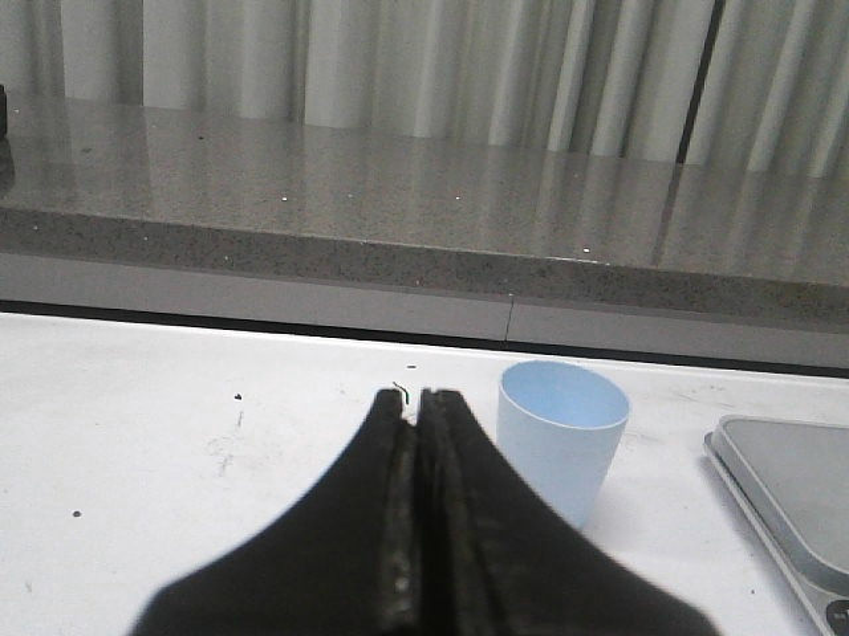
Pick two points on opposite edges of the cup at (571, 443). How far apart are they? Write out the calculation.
True size ≈ 6.7 cm
Endpoints: (498, 414), (611, 459)
Apparent size = √((611 - 498)² + (459 - 414)²) = 122 px
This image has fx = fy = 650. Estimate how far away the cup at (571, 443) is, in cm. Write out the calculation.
Distance = focal length × true size / apparent size = 650 × 6.7 / 122 = 35.7 cm
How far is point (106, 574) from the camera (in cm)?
32.5
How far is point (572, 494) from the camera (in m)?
0.37
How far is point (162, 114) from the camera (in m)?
1.06
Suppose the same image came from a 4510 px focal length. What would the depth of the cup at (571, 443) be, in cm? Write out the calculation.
Distance = focal length × true size / apparent size = 4510 × 6.7 / 122 = 247.7 cm
